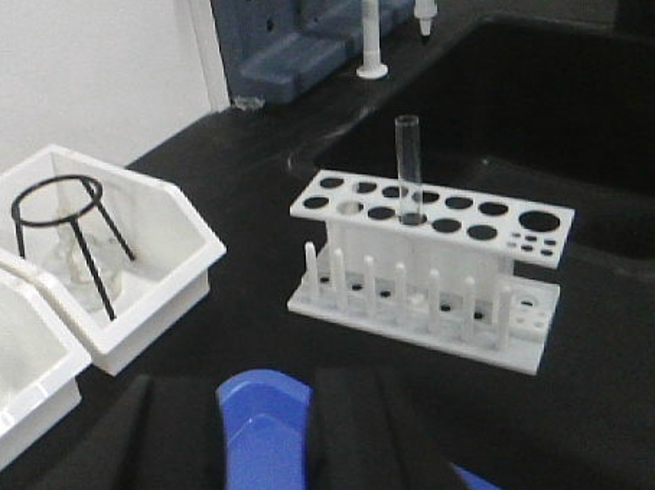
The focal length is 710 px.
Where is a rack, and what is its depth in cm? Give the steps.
Position in the image: (432, 263)
Edges: (408, 341), (437, 186)
Size in pixels = √((437 - 408)² + (341 - 186)²) = 158 px
Actual size ≈ 13.7 cm
Depth = focal length · actual size / size in pixels = 710 · 13.7 / 158 = 61.6 cm
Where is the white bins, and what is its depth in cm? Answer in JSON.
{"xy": [33, 310], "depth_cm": 55.9}
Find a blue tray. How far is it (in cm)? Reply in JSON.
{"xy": [264, 482], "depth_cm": 52.5}
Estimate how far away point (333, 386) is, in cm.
10.8
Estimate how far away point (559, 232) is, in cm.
55.9
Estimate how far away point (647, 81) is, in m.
1.00
